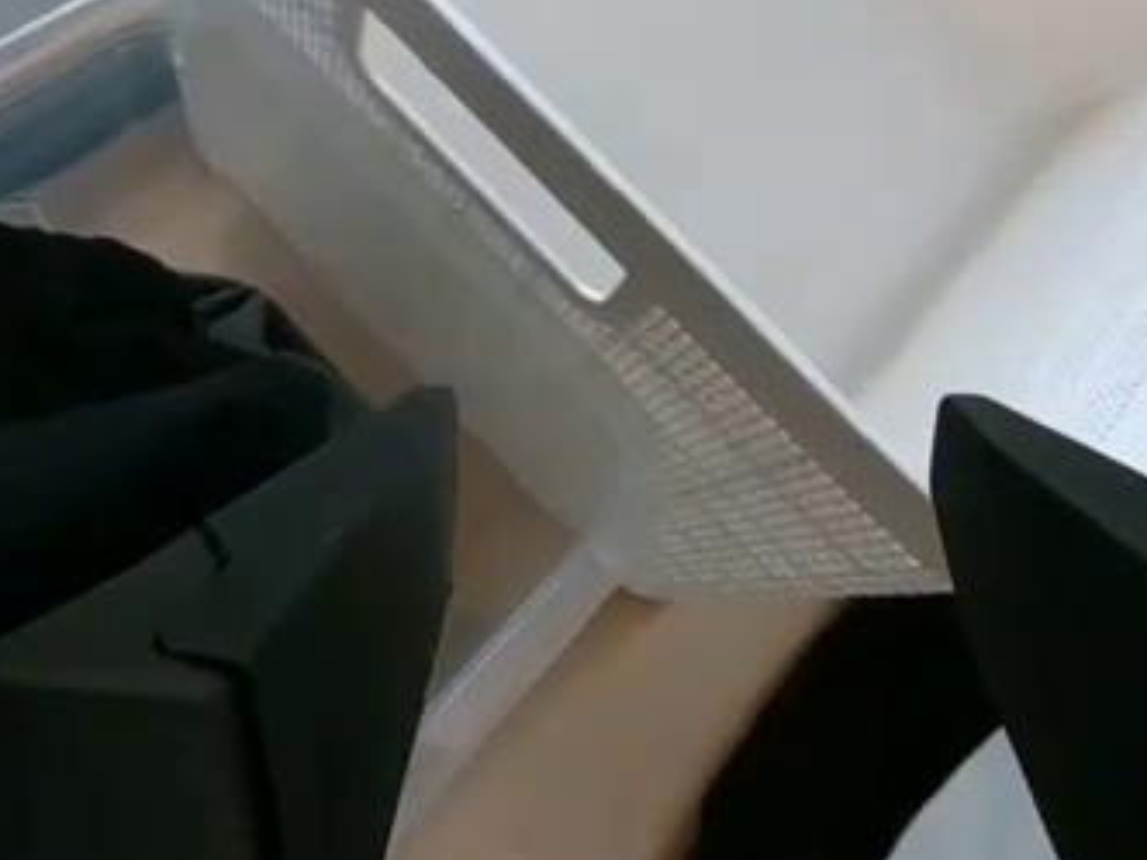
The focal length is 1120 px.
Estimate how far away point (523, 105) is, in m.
0.215
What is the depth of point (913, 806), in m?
0.355
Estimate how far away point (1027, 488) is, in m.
0.086
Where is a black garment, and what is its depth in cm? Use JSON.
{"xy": [32, 395], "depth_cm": 23.7}
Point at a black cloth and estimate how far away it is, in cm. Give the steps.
Location: (879, 713)
Endpoints: (771, 697), (913, 813)
Size in the image = sqrt((913 - 771)**2 + (813 - 697)**2) = 183 px
Real size ~ 6.2 cm
Distance = focal length * real size / size in the image = 1120 * 6.2 / 183 = 37.9 cm
